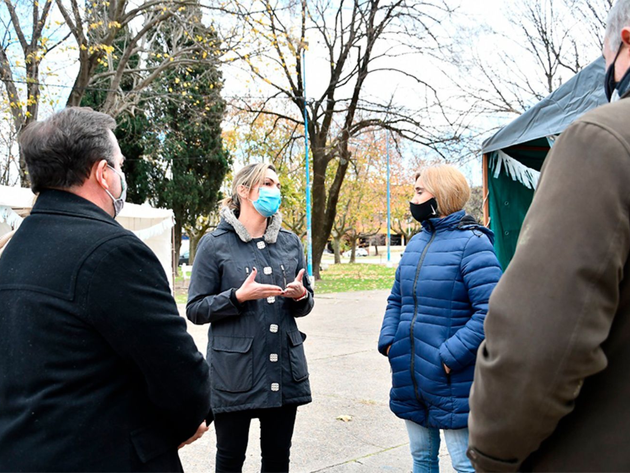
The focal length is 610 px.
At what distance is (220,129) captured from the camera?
29451 millimetres

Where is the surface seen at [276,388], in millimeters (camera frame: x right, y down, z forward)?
(-188, 746, 2980)

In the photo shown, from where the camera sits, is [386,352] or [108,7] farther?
[108,7]

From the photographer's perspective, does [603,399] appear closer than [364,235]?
Yes

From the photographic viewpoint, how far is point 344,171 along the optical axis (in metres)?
23.5

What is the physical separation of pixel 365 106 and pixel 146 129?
10280 mm

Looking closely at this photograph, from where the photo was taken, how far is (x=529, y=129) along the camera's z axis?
5.15 m

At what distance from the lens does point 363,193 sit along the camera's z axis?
4575 centimetres

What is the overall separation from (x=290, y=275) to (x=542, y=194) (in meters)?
2.12

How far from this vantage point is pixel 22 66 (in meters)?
13.3

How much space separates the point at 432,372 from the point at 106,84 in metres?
22.5

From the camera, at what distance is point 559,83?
20284mm

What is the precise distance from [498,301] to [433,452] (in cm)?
192

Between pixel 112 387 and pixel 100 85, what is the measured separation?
2359cm

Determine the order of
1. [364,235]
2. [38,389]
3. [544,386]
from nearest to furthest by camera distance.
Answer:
[544,386] < [38,389] < [364,235]

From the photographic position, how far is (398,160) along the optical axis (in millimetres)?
43658

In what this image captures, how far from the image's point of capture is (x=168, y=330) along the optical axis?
1708 mm

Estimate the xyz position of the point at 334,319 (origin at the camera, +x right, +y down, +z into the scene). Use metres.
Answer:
(0.39, 1.66, 12.21)

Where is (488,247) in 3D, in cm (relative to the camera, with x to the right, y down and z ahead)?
(80, 5, 281)

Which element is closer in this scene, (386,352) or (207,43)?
(386,352)

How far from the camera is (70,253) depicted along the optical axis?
166 centimetres

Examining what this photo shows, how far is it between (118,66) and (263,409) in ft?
49.2

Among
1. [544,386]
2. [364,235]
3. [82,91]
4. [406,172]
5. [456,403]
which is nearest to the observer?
[544,386]
